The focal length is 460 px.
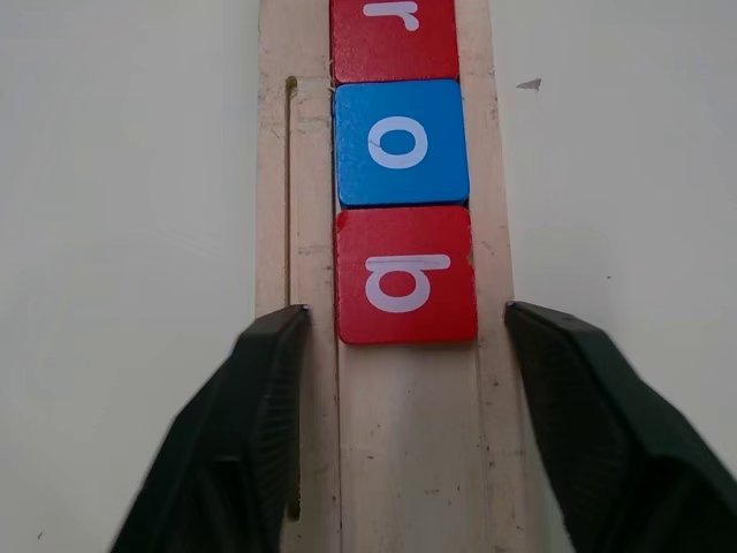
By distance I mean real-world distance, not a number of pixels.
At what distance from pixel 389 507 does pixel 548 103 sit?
10.7 cm

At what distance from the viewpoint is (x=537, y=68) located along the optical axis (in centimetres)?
12.0

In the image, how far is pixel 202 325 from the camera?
4.32 inches

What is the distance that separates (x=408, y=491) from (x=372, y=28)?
0.355 feet

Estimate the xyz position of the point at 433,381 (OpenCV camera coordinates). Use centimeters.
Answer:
(1.6, 2.4, 10.1)

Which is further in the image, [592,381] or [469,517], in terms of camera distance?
[469,517]

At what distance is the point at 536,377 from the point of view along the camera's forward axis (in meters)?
0.091

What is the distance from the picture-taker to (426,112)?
10.7 cm

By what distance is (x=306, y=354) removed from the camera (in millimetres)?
104

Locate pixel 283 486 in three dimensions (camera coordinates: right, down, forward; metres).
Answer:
(-0.014, 0.037, 0.078)

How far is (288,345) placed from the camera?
0.085 m

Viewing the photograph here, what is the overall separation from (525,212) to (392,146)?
0.038 m

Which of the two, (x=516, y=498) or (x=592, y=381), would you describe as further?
(x=516, y=498)

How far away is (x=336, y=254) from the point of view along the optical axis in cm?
10.1

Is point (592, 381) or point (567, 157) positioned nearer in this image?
point (592, 381)

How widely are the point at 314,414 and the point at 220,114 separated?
0.259ft

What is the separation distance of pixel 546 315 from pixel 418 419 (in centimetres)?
3.6

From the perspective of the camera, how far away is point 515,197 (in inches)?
4.52

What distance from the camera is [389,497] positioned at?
3.86 inches

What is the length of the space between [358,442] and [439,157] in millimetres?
67

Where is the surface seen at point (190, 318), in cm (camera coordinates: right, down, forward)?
(-4.2, 1.0, 11.0)
